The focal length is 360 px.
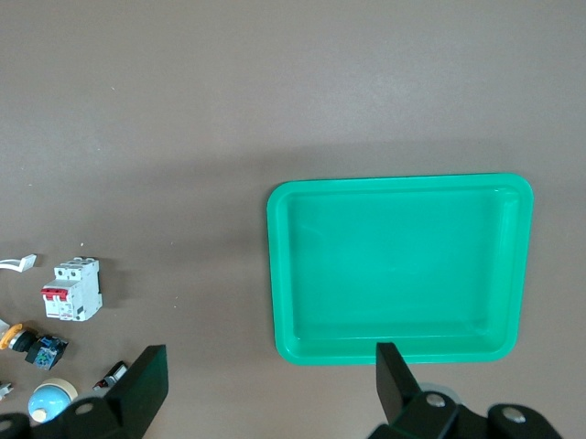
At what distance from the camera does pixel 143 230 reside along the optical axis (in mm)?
492

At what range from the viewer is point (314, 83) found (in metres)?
0.437

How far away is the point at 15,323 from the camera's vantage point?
0.536 m

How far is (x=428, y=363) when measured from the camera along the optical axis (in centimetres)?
52.3

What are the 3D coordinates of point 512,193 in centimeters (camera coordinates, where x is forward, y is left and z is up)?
(44.0, -27.1, 3.4)

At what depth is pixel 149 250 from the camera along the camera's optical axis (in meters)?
0.498

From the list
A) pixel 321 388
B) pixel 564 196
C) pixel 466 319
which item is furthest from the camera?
pixel 321 388

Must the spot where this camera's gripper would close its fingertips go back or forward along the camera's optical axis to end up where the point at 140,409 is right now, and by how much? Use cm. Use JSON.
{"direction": "back", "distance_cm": 4.1}

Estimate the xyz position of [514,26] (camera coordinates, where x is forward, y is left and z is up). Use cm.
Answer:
(41.2, -25.7, 22.8)

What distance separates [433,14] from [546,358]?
0.502m

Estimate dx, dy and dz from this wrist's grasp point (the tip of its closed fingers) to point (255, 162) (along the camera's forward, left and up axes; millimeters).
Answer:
(299, 42, 136)

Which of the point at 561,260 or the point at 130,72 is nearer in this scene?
the point at 130,72

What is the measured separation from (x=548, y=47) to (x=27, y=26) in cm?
63.1

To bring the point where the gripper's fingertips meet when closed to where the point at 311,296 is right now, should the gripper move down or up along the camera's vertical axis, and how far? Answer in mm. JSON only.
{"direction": "down", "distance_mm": 48}

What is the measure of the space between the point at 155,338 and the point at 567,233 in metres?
0.601

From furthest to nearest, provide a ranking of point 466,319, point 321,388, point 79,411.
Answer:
point 321,388, point 466,319, point 79,411

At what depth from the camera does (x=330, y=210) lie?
0.474 metres

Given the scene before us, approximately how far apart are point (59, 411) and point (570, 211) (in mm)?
785

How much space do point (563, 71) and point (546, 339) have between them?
1.195 ft

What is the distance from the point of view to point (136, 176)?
1.553ft

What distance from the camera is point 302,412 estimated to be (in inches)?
21.83

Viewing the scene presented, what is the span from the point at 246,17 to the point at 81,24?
0.205 m

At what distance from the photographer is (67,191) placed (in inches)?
19.00

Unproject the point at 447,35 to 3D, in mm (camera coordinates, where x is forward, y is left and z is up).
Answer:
(417, -181, 221)

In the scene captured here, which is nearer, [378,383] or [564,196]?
[378,383]

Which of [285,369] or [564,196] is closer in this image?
[564,196]

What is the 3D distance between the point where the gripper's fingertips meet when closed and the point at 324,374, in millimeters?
415
